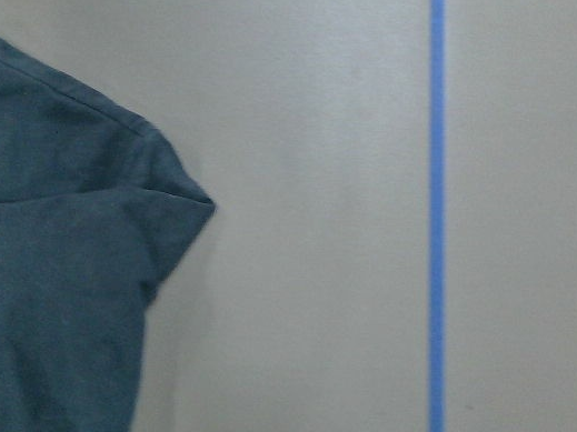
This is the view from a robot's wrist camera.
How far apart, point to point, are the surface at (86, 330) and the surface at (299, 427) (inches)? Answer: They're about 5.8 in apart.
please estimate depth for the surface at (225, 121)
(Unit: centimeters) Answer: 34.9 cm, roughly.
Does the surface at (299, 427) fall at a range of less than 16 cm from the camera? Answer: no
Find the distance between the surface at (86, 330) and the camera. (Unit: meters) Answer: The depth is 0.319 m.
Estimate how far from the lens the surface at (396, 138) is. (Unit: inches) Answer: Approximately 13.8 in.
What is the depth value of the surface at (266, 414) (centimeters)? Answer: About 32.2 cm.
